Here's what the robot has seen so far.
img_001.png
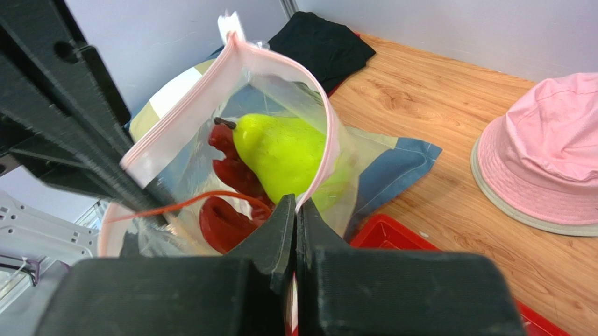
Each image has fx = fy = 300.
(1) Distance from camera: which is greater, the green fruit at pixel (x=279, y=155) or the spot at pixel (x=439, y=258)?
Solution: the green fruit at pixel (x=279, y=155)
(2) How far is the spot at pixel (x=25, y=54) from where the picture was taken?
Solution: 4.6 in
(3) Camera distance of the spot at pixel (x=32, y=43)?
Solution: 4.6 in
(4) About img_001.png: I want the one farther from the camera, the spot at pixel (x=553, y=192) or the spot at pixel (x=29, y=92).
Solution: the spot at pixel (x=553, y=192)
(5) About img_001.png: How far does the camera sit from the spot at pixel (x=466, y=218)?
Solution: 19.3 in
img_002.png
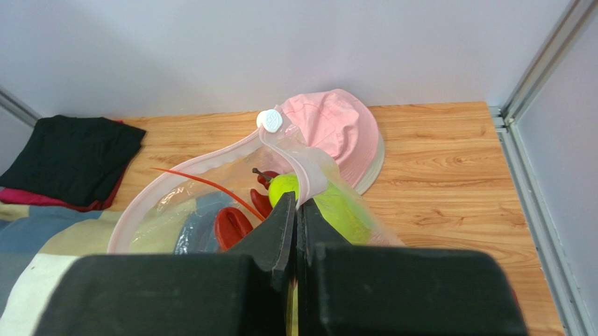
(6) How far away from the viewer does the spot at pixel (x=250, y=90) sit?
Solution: 26.9 in
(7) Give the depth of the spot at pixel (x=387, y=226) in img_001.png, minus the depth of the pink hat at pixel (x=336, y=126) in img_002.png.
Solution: -3.1 in
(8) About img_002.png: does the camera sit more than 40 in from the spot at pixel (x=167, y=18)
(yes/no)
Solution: no
